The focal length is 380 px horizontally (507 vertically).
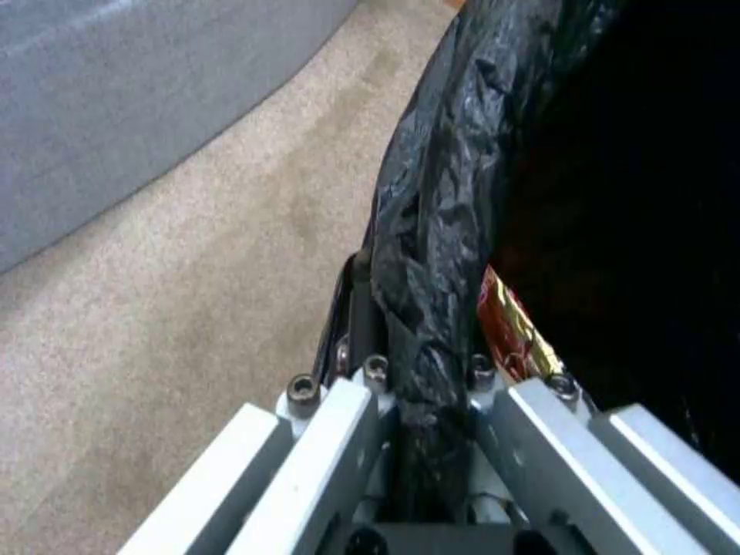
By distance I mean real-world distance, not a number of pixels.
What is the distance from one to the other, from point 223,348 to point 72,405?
0.148 meters

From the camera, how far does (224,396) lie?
1.336 ft

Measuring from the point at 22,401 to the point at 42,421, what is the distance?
27 mm

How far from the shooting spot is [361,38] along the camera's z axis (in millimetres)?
696

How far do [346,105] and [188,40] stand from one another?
0.253 m

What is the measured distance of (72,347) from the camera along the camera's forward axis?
1.310 ft

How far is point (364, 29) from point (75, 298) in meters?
0.568

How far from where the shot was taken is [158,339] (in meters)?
0.419

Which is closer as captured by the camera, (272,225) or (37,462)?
(37,462)

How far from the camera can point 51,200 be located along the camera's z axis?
407 mm

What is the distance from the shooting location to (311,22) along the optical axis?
580mm

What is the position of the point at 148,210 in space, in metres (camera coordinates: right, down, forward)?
(-0.284, -0.065, 0.480)

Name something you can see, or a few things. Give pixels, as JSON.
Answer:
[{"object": "red-gold wrapper", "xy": [513, 327]}]

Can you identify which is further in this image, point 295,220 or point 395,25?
point 395,25

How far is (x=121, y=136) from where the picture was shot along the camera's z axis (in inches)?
16.87

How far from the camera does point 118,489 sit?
0.357m

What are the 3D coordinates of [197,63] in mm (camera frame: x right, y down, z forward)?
(-209, -196, 454)

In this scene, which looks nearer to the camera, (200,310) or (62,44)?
(62,44)
